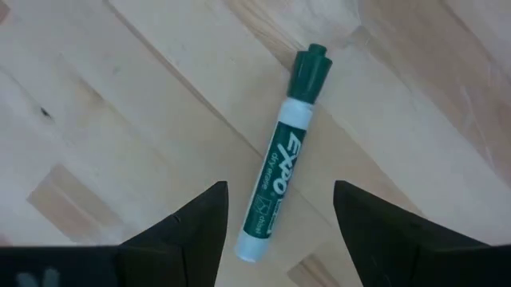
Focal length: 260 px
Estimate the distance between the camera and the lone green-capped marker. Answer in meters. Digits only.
0.139

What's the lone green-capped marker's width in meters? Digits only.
0.016

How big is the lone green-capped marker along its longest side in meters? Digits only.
0.125

